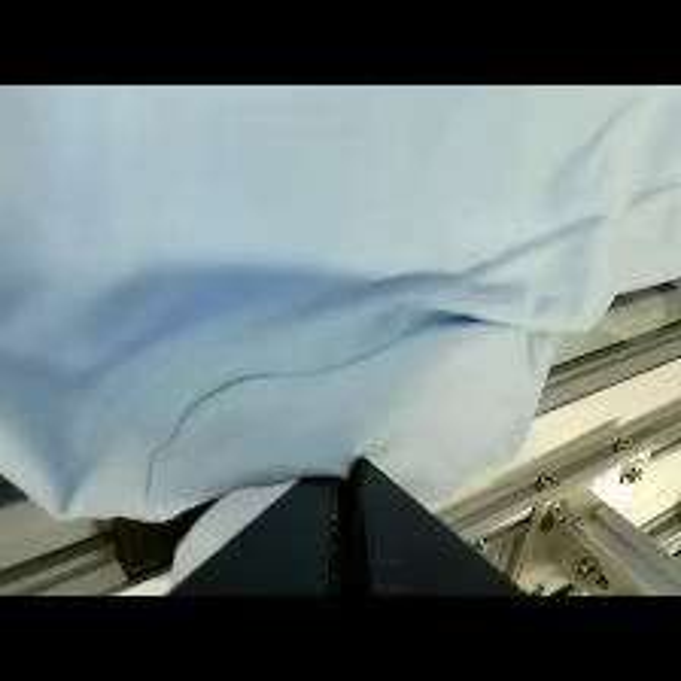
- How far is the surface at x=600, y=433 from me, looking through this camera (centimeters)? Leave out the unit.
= 41.6
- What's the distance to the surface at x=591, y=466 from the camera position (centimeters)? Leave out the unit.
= 40.6
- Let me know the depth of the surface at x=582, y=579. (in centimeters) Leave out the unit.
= 38.9
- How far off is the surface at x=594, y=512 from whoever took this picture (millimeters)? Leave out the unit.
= 401
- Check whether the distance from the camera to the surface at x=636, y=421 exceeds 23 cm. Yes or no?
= yes
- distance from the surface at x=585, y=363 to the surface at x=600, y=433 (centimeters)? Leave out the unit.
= 5.9
